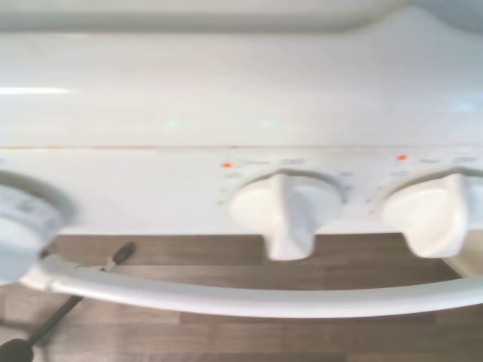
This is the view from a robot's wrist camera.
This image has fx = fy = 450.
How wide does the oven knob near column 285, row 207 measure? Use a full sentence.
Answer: The oven knob near column 285, row 207 is roughly 36 mm across.
